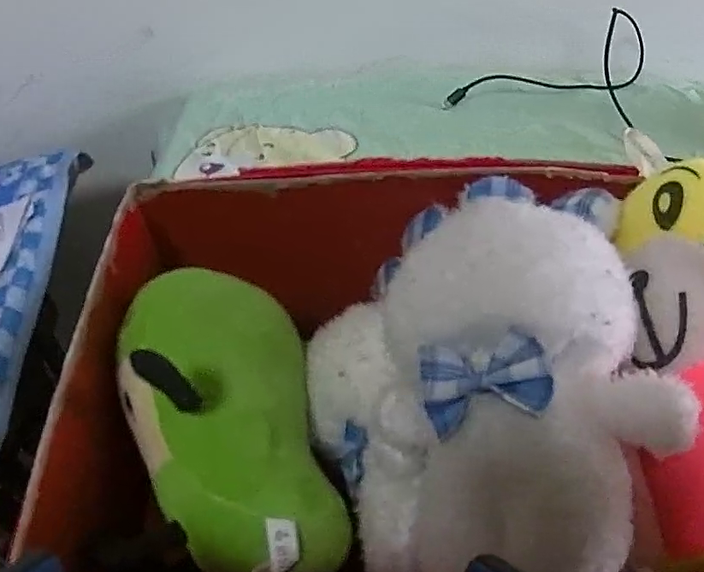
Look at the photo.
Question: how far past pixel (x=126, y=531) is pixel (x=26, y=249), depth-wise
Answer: 10.7 in

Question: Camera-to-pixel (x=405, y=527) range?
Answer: 7.5 in

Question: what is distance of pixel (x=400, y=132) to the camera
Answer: 21.9 in

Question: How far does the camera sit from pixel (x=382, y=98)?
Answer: 23.6 in

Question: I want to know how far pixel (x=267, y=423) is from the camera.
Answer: 8.5 in

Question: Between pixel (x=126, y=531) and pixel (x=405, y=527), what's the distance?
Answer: 4.3 in

